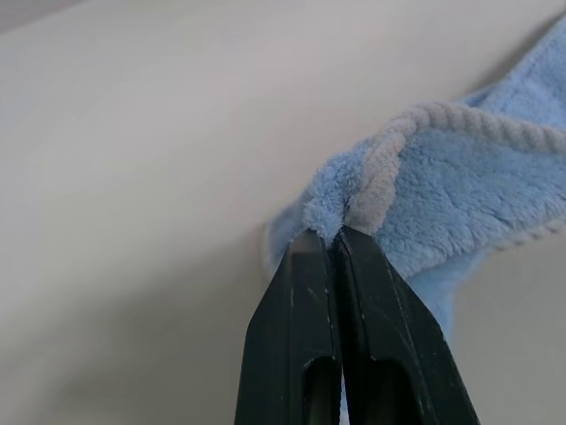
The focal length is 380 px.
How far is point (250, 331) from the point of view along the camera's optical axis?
6.5 cm

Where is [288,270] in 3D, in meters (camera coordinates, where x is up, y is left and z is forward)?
(-0.011, -0.001, 0.074)

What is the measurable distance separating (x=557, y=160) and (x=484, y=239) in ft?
0.130

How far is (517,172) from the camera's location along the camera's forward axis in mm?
117

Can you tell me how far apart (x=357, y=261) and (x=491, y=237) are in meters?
0.059

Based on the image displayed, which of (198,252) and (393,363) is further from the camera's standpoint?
(198,252)

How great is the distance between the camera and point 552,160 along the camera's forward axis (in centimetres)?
12.0

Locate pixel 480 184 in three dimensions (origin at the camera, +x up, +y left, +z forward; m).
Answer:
(0.008, -0.059, 0.114)

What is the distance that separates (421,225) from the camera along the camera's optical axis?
0.356ft

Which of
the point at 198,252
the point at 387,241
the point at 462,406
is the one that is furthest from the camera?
the point at 198,252

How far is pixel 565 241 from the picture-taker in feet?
0.372

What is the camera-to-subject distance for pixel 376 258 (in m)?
0.075

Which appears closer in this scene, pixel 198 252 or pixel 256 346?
pixel 256 346

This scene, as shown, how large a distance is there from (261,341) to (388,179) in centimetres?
5.1

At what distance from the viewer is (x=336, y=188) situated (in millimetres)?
92

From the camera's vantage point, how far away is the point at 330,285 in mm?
71

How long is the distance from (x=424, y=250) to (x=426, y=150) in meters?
0.028
